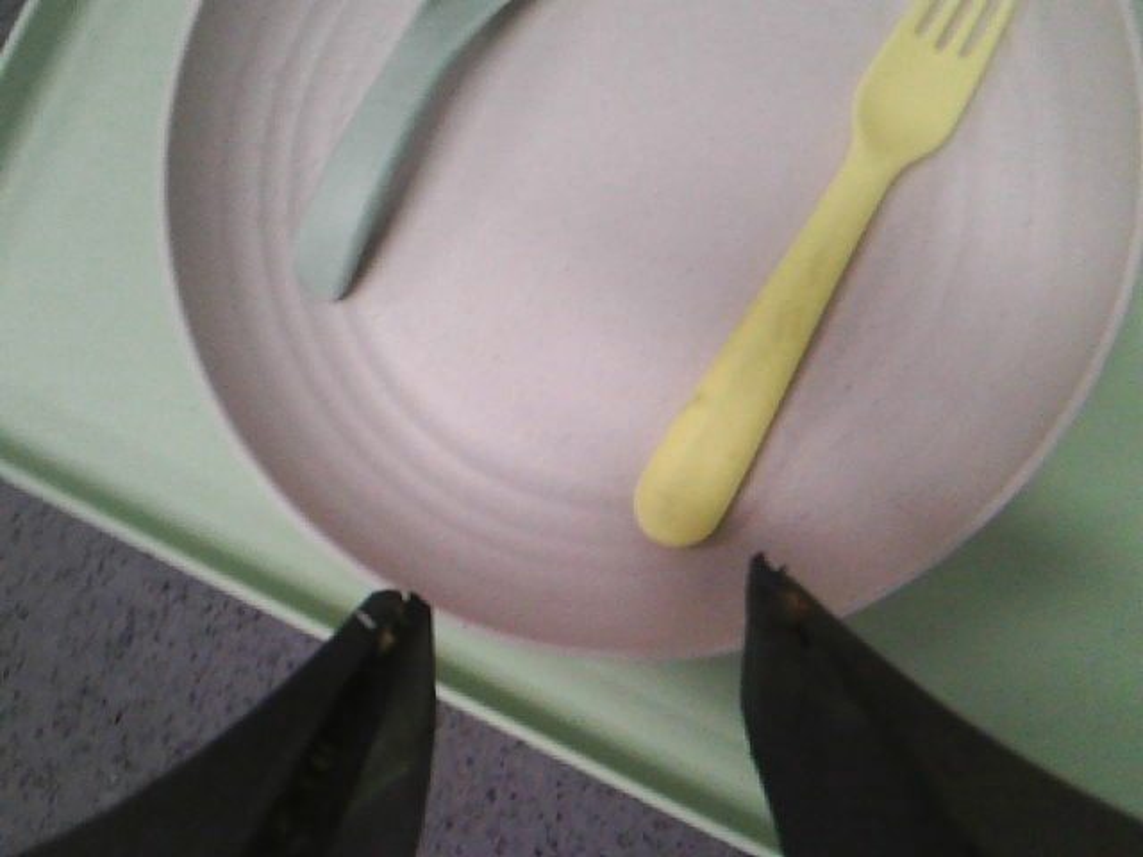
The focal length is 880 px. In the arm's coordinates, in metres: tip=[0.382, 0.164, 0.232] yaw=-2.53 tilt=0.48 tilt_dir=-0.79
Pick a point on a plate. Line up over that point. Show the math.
Plate: pixel (458, 420)
Where the gripper would land: (622, 584)
Gap right in the picture: about -0.043 m
Gap up in the picture: about 0.043 m
Picture right, in the arm's axes = (cos(yaw), sin(yaw)) = (cos(-2.53), sin(-2.53)) = (-0.819, -0.574)
Picture up, in the arm's axes = (-sin(yaw), cos(yaw)) = (0.574, -0.819)
Move = gap right * picture right + gap up * picture up = -0.043 * (-0.819, -0.574) + 0.043 * (0.574, -0.819) = (0.060, -0.011) m
Goal = tip + move = (0.382, 0.164) + (0.060, -0.011) = (0.442, 0.153) m
Distance to move = sqrt(0.060^2 + (-0.011)^2) = 0.061 m
Lined up already (within 0.02 m)? 0.061 >= 0.02, so no
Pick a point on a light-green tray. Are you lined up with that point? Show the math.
Light-green tray: pixel (1022, 632)
Where the gripper would land: (622, 584)
Gap right in the picture: about 0.097 m
Gap up in the picture: about -0.015 m
Picture right, in the arm's axes = (cos(yaw), sin(yaw)) = (cos(-2.53), sin(-2.53)) = (-0.819, -0.574)
Picture up, in the arm's axes = (-sin(yaw), cos(yaw)) = (0.574, -0.819)
Move = gap right * picture right + gap up * picture up = 0.097 * (-0.819, -0.574) + (-0.015) * (0.574, -0.819) = (-0.088, -0.043) m
Goal = tip + move = (0.382, 0.164) + (-0.088, -0.043) = (0.294, 0.121) m
Distance to move = sqrt((-0.088)^2 + (-0.043)^2) = 0.098 m
Lined up (within 0.02 m)? 0.098 >= 0.02, so no
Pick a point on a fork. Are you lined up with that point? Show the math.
Fork: pixel (915, 93)
Where the gripper would land: (622, 584)
Gap right in the picture: about 0.077 m
Gap up in the picture: about 0.121 m
Picture right, in the arm's axes = (cos(yaw), sin(yaw)) = (cos(-2.53), sin(-2.53)) = (-0.819, -0.574)
Picture up, in the arm's axes = (-sin(yaw), cos(yaw)) = (0.574, -0.819)
Move = gap right * picture right + gap up * picture up = 0.077 * (-0.819, -0.574) + 0.121 * (0.574, -0.819) = (0.006, -0.143) m
Goal = tip + move = (0.382, 0.164) + (0.006, -0.143) = (0.388, 0.021) m
Distance to move = sqrt(0.006^2 + (-0.143)^2) = 0.143 m
Lined up (within 0.02 m)? 0.143 >= 0.02, so no
